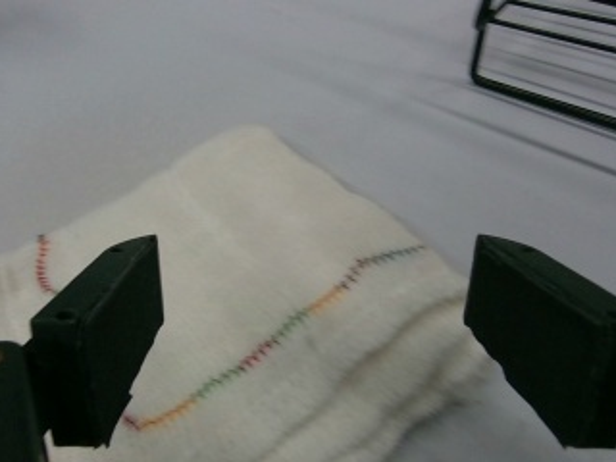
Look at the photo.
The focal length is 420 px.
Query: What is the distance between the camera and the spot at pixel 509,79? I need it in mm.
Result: 218 millimetres
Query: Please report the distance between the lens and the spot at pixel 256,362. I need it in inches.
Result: 5.6 inches
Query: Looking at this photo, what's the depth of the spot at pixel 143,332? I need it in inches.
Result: 3.4 inches
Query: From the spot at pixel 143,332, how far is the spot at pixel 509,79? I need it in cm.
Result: 21.3 centimetres
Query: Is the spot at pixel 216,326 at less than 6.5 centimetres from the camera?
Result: no
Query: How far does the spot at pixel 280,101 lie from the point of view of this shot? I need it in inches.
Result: 8.9 inches
